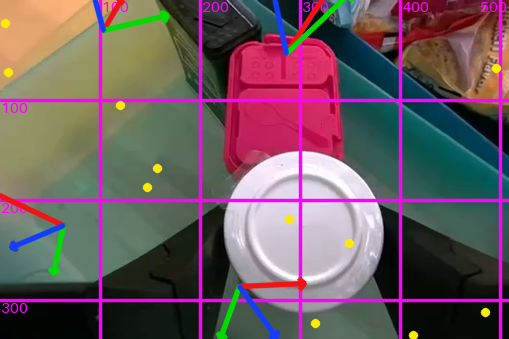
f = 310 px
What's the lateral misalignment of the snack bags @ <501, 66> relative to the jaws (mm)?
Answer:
right: 119
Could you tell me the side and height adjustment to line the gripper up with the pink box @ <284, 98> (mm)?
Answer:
left: 6, up: 37
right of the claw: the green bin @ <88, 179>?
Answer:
No
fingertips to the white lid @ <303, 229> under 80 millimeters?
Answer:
Yes
